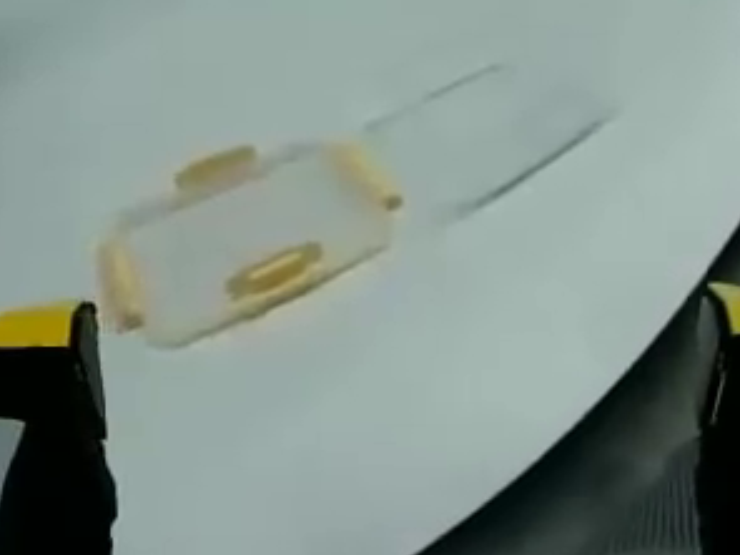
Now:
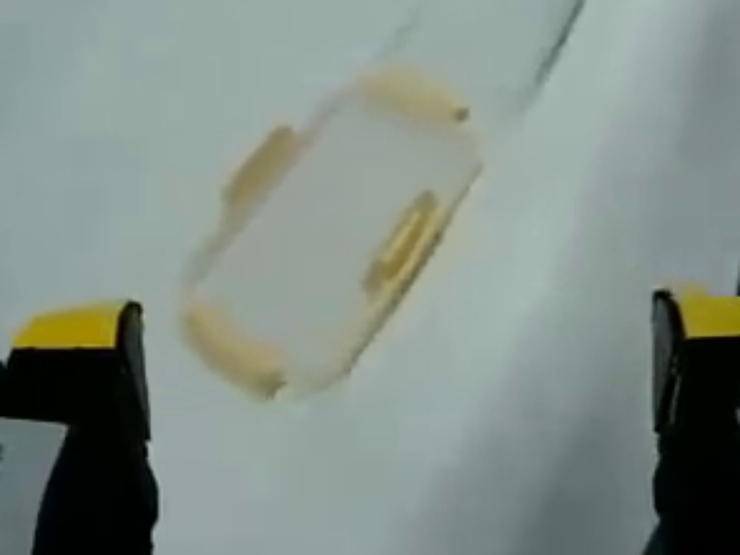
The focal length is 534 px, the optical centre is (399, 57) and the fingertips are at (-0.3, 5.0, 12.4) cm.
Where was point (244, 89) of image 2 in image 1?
[245, 108]
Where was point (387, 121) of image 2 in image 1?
[331, 183]
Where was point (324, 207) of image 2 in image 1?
[246, 221]
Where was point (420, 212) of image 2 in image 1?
[301, 255]
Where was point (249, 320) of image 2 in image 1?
[148, 272]
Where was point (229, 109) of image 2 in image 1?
[225, 118]
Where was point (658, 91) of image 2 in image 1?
[582, 254]
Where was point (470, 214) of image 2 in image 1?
[353, 279]
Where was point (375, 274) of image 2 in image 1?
[238, 283]
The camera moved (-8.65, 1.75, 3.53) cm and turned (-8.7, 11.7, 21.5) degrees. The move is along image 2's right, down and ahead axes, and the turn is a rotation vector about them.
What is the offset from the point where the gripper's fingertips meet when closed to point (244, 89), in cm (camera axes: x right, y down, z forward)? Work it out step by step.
In image 1: (245, 108)
Lens distortion: small
Without the rotation = (245, 108) rotated by (8.7, -11.7, -21.5) degrees = (140, 107)
Parallax in x = 140 - 244 = -104 px
Pixels from centre = 140 - 399 = -259 px
Depth = (focal length · move right - pixels from centre · move ahead) / parallax = (534 · (-8.65) - (-259) · 3.53) / (-104) = (-4619.1 - (-914.27)) / (-104) = -3704.83 / (-104) = 35.6 cm
Right of the camera ≈ -10.7 cm
Down from the camera ≈ 2.2 cm
Offset = (right, down, depth) - fingertips = (-10.7, 2.2, 35.6) - (-0.3, 5.0, 12.4) = (-10.4, -2.8, 23.2) cm
Would closing now pinch that exact spot? no
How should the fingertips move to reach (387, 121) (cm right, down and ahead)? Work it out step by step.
In image 1: (331, 183)
Lens distortion: small
Without the rotation = (331, 183) rotated by (8.7, -11.7, -21.5) degrees = (259, 141)
Parallax in x = 259 - 387 = -128 px
Pixels from centre = 259 - 399 = -140 px
Depth = (focal length · move right - pixels from centre · move ahead) / parallax = (534 · (-8.65) - (-140) · 3.53) / (-128) = (-4619.1 - (-494.2)) / (-128) = -4124.9 / (-128) = 32.2 cm
Right of the camera = (x - centre x) · depth / focal length = (387 - 399) · 32.2 / 534 = -0.7 cm
Down from the camera = (y - centre y) · depth / focal length = (121 - 57) · 32.2 / 534 = 3.9 cm
Offset = (right, down, depth) - fingertips = (-0.7, 3.9, 32.2) - (-0.3, 5.0, 12.4) = (-0.4, -1.1, 19.8) cm
Would closing now pinch that exact spot? no
